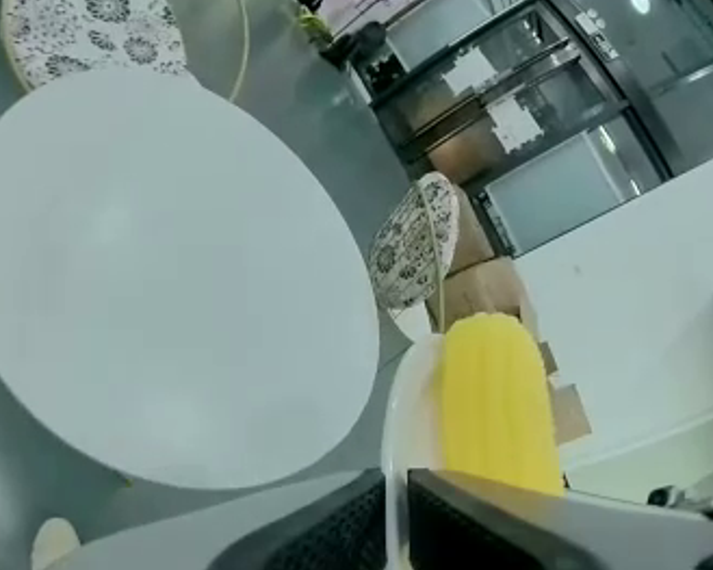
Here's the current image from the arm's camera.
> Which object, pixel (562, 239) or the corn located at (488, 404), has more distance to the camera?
Pixel (562, 239).
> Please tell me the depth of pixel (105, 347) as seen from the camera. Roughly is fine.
201 millimetres.
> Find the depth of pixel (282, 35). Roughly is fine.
2890 millimetres.
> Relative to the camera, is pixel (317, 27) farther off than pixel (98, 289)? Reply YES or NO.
YES.
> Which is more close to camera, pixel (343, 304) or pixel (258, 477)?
Pixel (258, 477).
